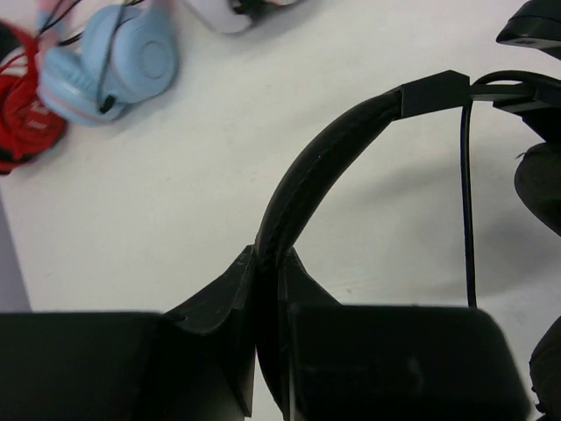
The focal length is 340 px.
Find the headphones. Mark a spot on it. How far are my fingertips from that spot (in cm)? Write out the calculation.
Where the fingertips would meet: at (269, 252), depth ≈ 14.9 cm
Headphones: at (125, 65), depth ≈ 29.8 cm
Ahead = object depth - fingertip depth = 29.8 - 14.9 = 14.9 cm
Right of the fingertips ≈ -13.2 cm
Down from the fingertips ≈ -14.8 cm
Straight-line distance = √(ahead² + right² + down²) = √(14.9² + (-13.2)² + (-14.8)²) = 24.8 cm
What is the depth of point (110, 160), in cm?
39.6
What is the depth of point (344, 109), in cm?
29.8
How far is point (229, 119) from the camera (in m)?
0.339
